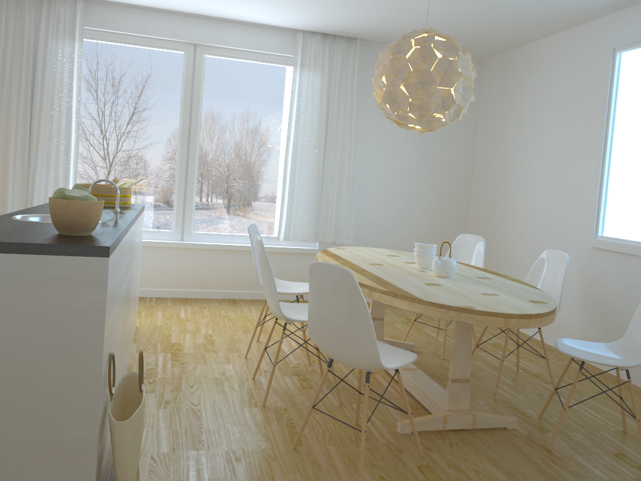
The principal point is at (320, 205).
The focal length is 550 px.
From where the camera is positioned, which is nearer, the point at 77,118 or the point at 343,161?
the point at 77,118

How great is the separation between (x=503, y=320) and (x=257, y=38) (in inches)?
155

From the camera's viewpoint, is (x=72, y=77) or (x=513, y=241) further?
(x=513, y=241)

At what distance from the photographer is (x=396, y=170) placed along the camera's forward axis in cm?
589

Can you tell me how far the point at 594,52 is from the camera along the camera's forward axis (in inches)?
175

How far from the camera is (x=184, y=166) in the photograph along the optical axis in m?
5.39

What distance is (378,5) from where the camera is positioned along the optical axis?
4.52 meters

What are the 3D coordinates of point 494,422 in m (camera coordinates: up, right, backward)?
(-1.15, 0.92, -2.93)

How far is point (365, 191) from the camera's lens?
582 cm

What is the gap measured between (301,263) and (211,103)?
1.84m

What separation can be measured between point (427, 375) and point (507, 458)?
1.09 metres

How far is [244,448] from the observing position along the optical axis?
2526 mm

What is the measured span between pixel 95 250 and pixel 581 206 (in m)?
3.84

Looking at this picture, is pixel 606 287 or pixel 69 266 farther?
pixel 606 287

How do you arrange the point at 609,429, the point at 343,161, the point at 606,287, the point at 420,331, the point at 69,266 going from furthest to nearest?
the point at 343,161 > the point at 420,331 > the point at 606,287 > the point at 609,429 > the point at 69,266

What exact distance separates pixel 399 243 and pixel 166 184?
8.18ft

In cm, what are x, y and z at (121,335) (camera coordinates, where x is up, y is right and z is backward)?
(-66, -101, -281)

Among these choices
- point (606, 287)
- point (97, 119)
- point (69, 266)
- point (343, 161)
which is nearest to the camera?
point (69, 266)

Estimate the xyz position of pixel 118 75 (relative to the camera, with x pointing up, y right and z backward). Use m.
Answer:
(1.22, -1.90, -5.22)

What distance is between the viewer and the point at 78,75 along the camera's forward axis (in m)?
5.02

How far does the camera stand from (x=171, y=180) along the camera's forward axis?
540 centimetres

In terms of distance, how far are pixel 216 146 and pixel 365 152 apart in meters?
1.53

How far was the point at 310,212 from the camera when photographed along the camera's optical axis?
5558mm
